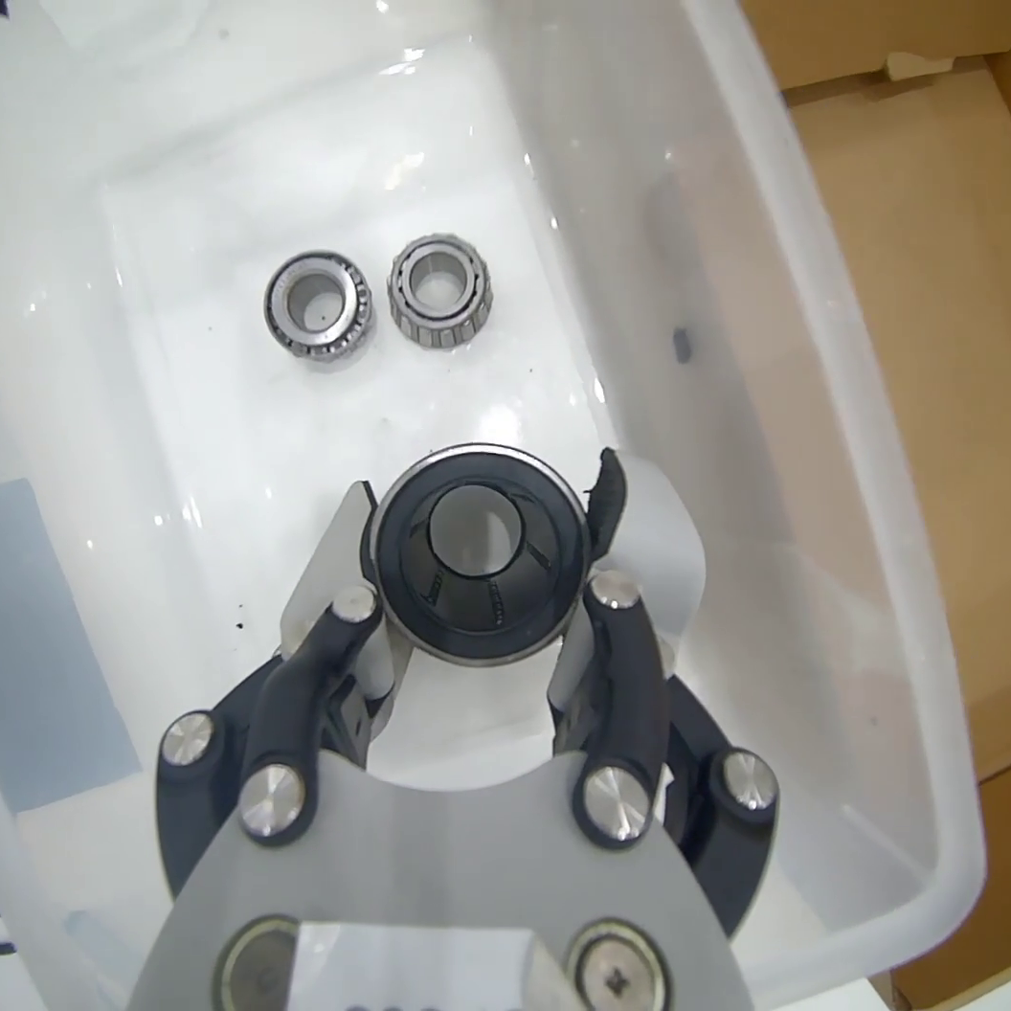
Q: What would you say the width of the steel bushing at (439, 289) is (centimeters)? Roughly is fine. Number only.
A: 3
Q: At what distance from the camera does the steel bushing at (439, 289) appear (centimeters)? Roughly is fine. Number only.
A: 16
